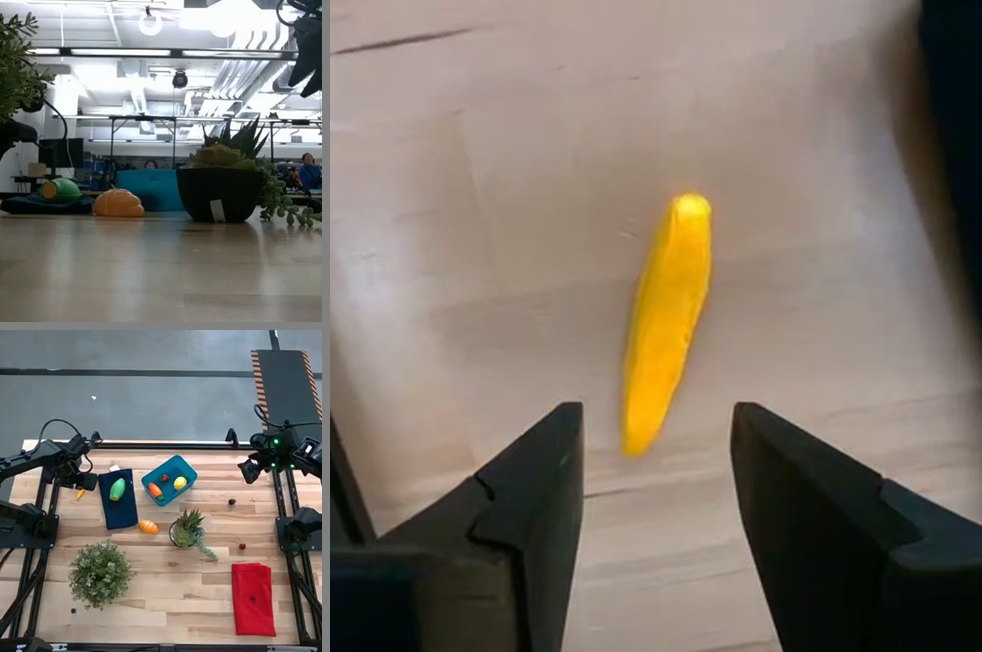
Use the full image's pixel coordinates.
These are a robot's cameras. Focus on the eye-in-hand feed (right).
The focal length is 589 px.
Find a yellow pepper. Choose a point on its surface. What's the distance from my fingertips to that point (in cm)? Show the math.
Where the fingertips would meet: at (669, 433), depth: about 11.0 cm
Yellow pepper: at (663, 325), depth: about 14.0 cm
Ahead = object depth - fingertip depth = 14.0 - 11.0 = 3.0 cm
Right of the fingertips: about 0.2 cm
Down from the fingertips: about -2.0 cm
Straight-line distance = sqrt(ahead^2 + right^2 + down^2) = sqrt(3.0^2 + 0.2^2 + (-2.0)^2) = 3.6 cm
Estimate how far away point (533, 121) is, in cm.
13.1
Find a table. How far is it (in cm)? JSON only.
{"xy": [432, 216], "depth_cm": 13.7}
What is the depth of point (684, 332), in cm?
14.1
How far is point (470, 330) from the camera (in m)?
0.147
